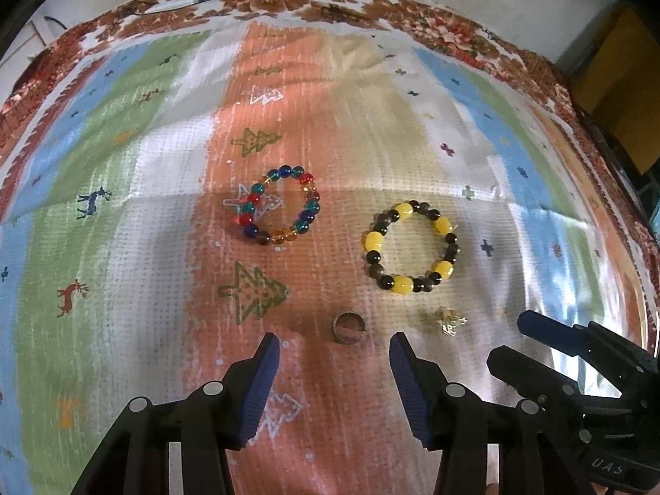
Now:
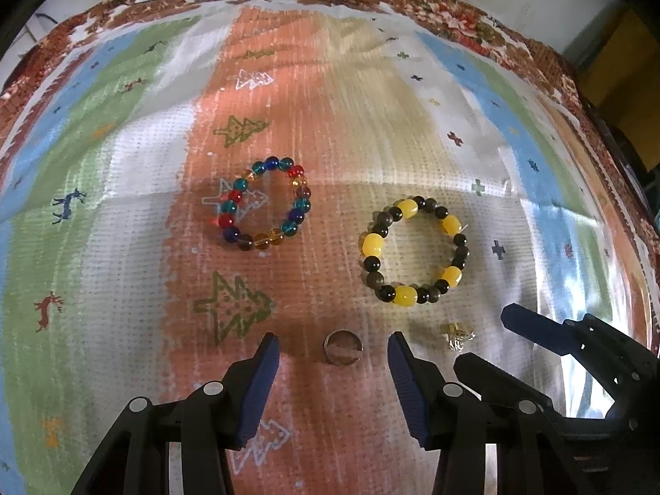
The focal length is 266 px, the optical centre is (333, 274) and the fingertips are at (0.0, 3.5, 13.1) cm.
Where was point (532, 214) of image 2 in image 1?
[520, 217]
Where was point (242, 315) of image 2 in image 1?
[260, 299]
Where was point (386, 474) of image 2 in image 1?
[390, 448]
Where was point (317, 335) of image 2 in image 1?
[326, 318]
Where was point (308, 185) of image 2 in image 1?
[317, 190]
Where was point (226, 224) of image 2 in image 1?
[246, 222]
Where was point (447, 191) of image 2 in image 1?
[439, 196]
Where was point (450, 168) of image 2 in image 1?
[442, 176]
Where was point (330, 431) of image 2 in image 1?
[338, 404]
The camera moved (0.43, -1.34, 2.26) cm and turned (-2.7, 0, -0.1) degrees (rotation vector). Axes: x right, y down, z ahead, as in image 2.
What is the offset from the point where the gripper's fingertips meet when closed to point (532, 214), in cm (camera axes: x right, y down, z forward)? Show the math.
In image 1: (520, 217)
Lens distortion: too large to triangulate
Estimated depth ≈ 20.7 cm
Right of the camera ≈ 19.9 cm
Down from the camera ≈ -6.0 cm
Offset = (right, down, depth) − fingertips = (19.9, -6.0, 20.7) − (0.0, 3.5, 13.1) = (19.9, -9.5, 7.6) cm
Is that point where the fingertips would close? no
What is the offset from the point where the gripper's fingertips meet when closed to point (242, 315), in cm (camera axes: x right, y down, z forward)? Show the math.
In image 1: (260, 299)
Lens distortion: small
Without the rotation = (260, 299) rotated by (2.7, 0, 0.1) degrees = (260, 286)
Shift in y = 286 − 315 = -29 px
Pixels from centre = 286 − 274 = 12 px
Depth = (focal length × move down − pixels from centre × move ahead) ÷ shift = (266 × (-1.34) − 12 × 2.26) ÷ (-29) = (-356.44 − 27.12) ÷ (-29) = -383.56 ÷ (-29) = 13.2 cm
Right of the camera ≈ -4.8 cm
Down from the camera ≈ 2.1 cm
Offset = (right, down, depth) − fingertips = (-4.8, 2.1, 13.2) − (0.0, 3.5, 13.1) = (-4.8, -1.4, 0.1) cm
Is that point where the fingertips would close? maybe
